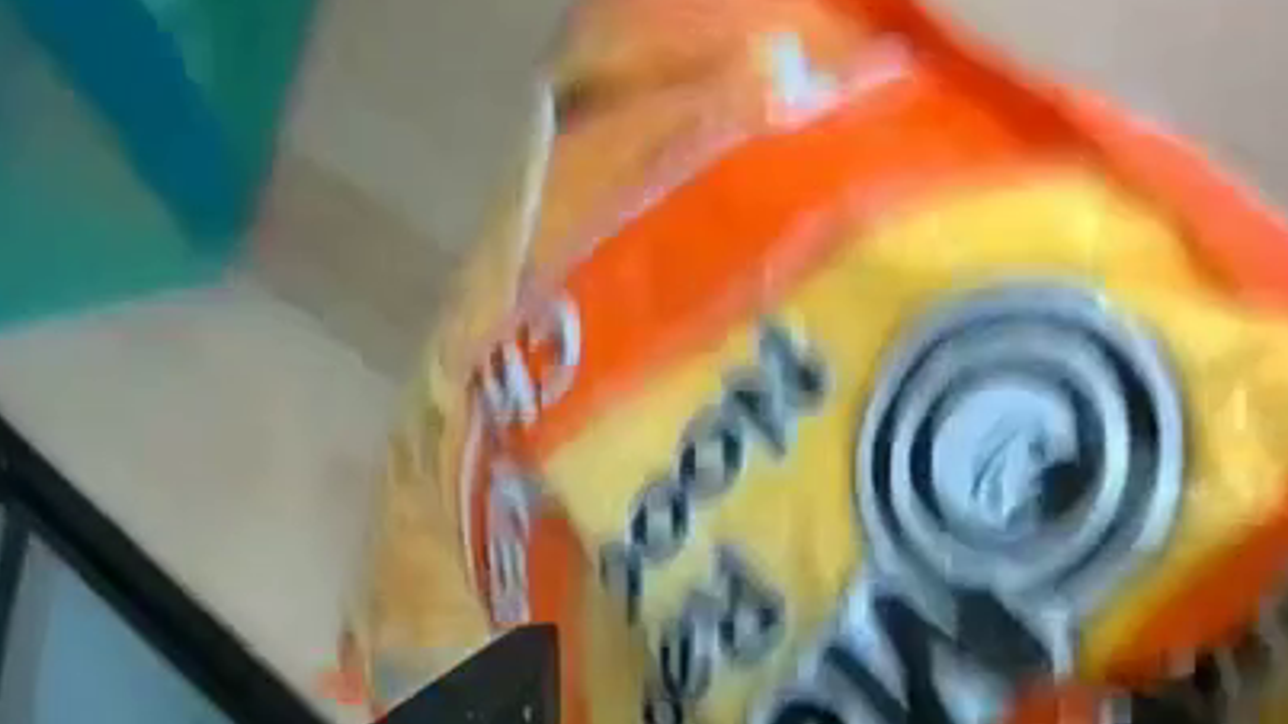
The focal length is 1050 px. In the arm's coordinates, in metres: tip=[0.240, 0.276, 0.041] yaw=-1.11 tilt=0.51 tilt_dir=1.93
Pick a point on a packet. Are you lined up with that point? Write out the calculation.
Packet: at (956, 539)
Going straight down, the gripper lands at: (791, 684)
Offset right in the image ≈ 0.021 m
Offset up in the image ≈ 0.024 m
Image right, in the arm's axes = (cos(yaw), sin(yaw)) = (cos(-1.11), sin(-1.11)) = (0.445, -0.896)
Image up, in the arm's axes = (-sin(yaw), cos(yaw)) = (0.896, 0.445)
Move = offset right × image right + offset up × image up = 0.021 × (0.445, -0.896) + 0.024 × (0.896, 0.445) = (0.031, -0.008) m
Target = tip + move = (0.240, 0.276) + (0.031, -0.008) = (0.271, 0.268) m
Length of the move = √(0.031² + (-0.008)²) = 0.032 m
Lined up (within 0.02 m)? 0.032 ≥ 0.02, so no
